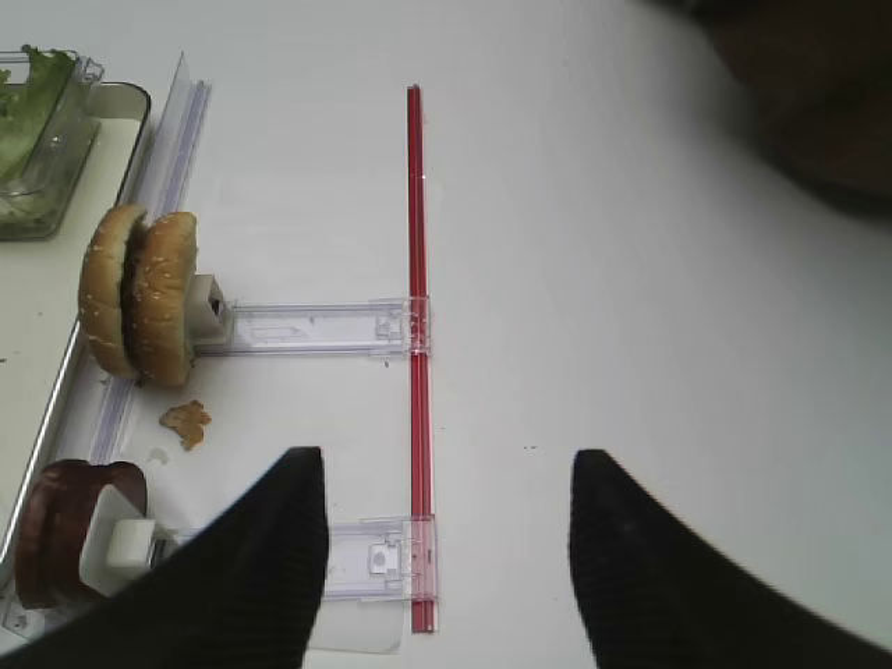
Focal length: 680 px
**What's the approach distance from the fingertips to the bun located at 106,271?
[1] 10.6 centimeters
[2] 19.9 centimeters
[3] 37.6 centimeters**
[2]

**I need to center on the bun located at 106,271. Shift left or right?
[1] left
[2] right**
[1]

